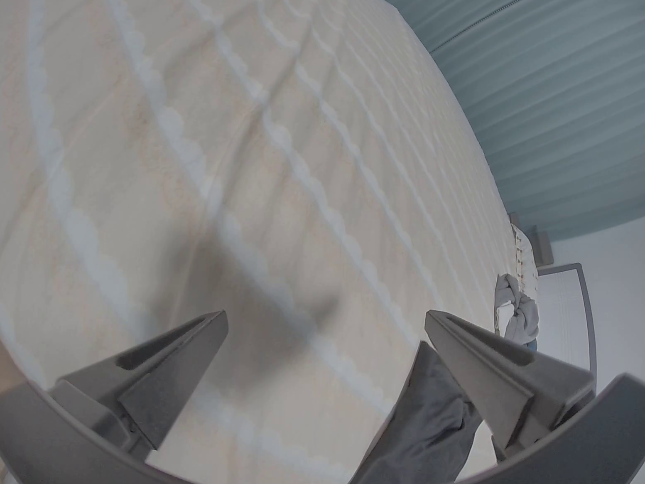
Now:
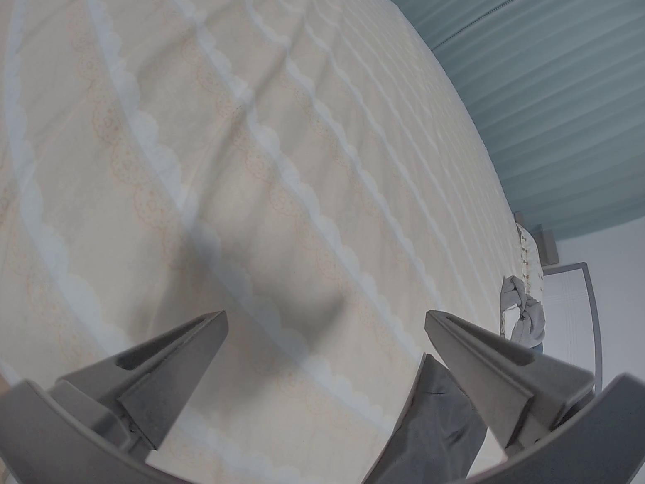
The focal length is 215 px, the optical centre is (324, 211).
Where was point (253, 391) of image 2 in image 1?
[268, 367]
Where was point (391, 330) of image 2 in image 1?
[391, 316]
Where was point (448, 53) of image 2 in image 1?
[447, 56]
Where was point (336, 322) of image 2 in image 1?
[342, 305]
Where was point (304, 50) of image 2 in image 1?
[312, 54]
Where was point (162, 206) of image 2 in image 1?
[188, 193]
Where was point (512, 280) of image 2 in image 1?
[506, 277]
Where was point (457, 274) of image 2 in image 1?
[451, 268]
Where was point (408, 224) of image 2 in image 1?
[406, 219]
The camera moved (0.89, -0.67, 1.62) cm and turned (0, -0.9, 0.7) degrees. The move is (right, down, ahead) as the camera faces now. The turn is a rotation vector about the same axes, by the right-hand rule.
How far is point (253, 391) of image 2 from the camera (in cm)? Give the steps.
Same point in image 1: (268, 367)
Lens distortion: too large to triangulate
Estimated depth ~ 9.8 cm
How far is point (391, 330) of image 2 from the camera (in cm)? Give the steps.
Same point in image 1: (391, 316)
Lens distortion: too large to triangulate
Estimated depth ~ 17.8 cm
